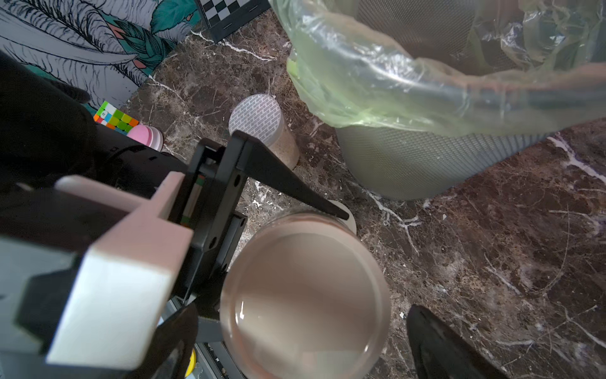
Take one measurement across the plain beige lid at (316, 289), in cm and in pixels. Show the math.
Real size ≈ 7.9 cm
Opposite edges: (222, 289), (388, 289)
Apparent size = 388 - 222 = 166 px
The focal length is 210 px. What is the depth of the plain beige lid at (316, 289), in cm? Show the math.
Distance from the camera = focal length · real size / apparent size = 210 · 7.9 / 166 = 10.0 cm
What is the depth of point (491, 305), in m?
0.299
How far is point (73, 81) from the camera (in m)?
0.518
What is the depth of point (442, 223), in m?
0.336
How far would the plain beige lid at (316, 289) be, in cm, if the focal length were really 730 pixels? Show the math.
Distance from the camera = focal length · real size / apparent size = 730 · 7.9 / 166 = 34.7 cm
